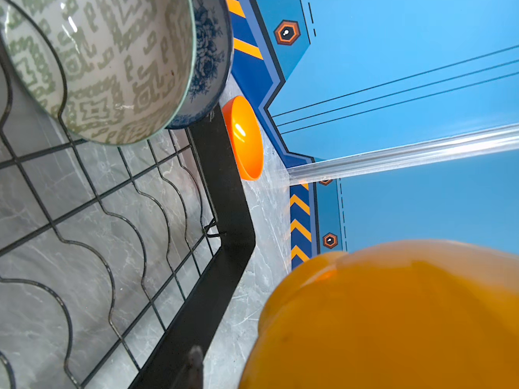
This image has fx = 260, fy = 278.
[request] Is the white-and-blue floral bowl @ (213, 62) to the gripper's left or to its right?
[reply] left
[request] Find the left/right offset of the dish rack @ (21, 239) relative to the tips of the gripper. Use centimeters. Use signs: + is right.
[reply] -12.4
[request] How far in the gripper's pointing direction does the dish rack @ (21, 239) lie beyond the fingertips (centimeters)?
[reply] 6.5
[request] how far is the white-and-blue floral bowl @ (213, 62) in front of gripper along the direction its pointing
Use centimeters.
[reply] 19.7
